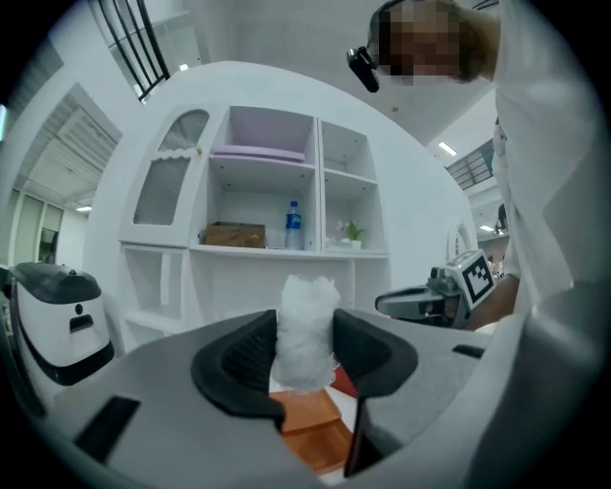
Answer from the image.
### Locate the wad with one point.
x=306, y=329

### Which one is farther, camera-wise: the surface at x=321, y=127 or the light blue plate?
I can't answer that: there isn't a light blue plate in the photo.

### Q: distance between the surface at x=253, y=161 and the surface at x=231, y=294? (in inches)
22.5in.

